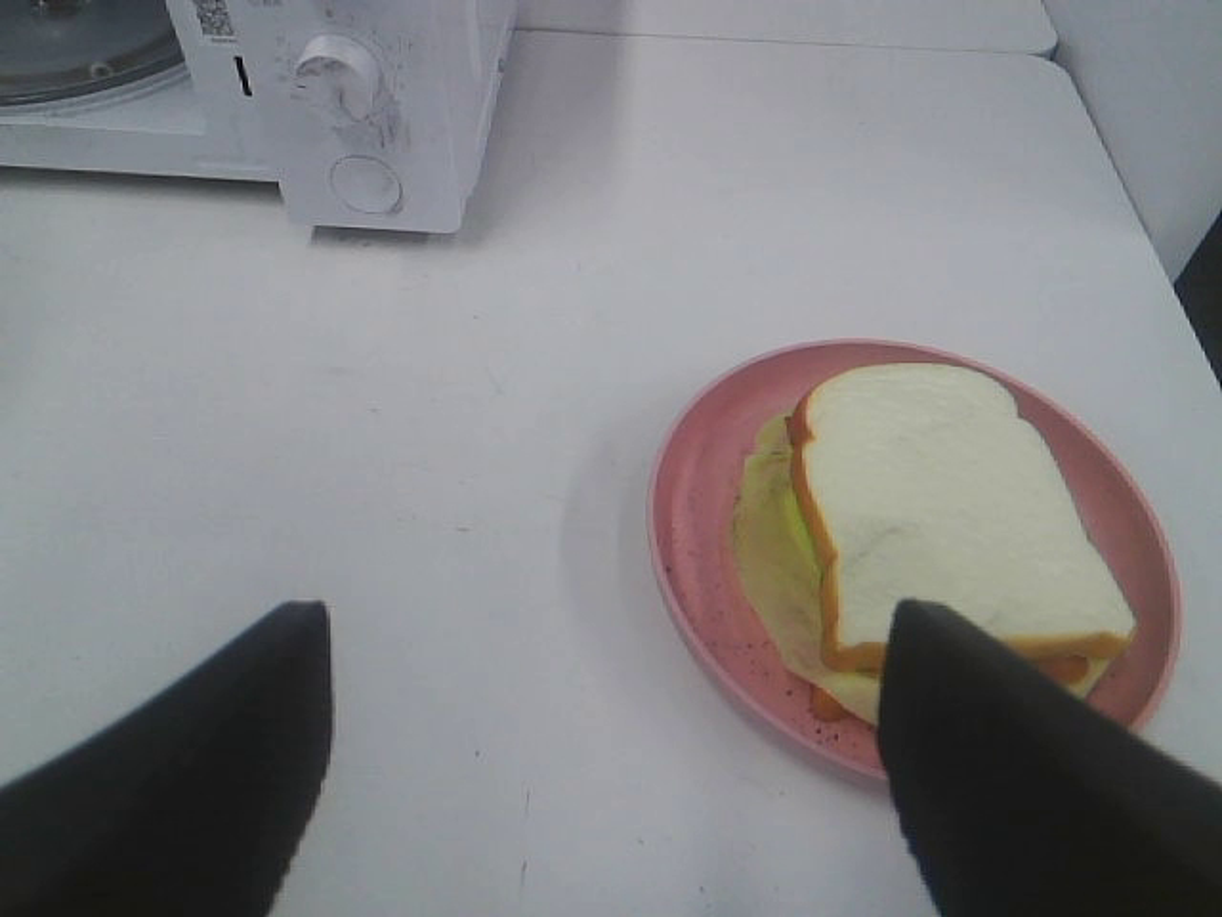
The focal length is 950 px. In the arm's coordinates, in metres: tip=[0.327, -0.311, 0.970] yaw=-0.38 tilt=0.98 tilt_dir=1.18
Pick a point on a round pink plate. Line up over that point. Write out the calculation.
Round pink plate: at (692, 516)
Where the gripper would land: below the image
Error right in the image ≈ 0.047 m
Error up in the image ≈ 0.161 m
Image right, in the arm's axes = (cos(yaw), sin(yaw)) = (cos(-0.38), sin(-0.38)) = (0.929, -0.371)
Image up, in the arm's axes = (-sin(yaw), cos(yaw)) = (0.371, 0.929)
Move = error right * image right + error up * image up = 0.047 * (0.929, -0.371) + 0.161 * (0.371, 0.929) = (0.103, 0.132) m
Target = tip + move = (0.327, -0.311) + (0.103, 0.132) = (0.430, -0.179) m
Length of the move = sqrt(0.103^2 + 0.132^2) = 0.167 m
Lined up already (within 0.02 m)? 0.167 >= 0.02, so no
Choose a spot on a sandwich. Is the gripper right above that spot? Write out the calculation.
Sandwich: at (946, 516)
Where the gripper would land: below the image
Error right in the image ≈ 0.136 m
Error up in the image ≈ 0.135 m
Image right, in the arm's axes = (cos(yaw), sin(yaw)) = (cos(-0.38), sin(-0.38)) = (0.929, -0.371)
Image up, in the arm's axes = (-sin(yaw), cos(yaw)) = (0.371, 0.929)
Move = error right * image right + error up * image up = 0.136 * (0.929, -0.371) + 0.135 * (0.371, 0.929) = (0.176, 0.075) m
Target = tip + move = (0.327, -0.311) + (0.176, 0.075) = (0.503, -0.236) m
Length of the move = sqrt(0.176^2 + 0.075^2) = 0.191 m
Lined up (within 0.02 m)? 0.191 >= 0.02, so no
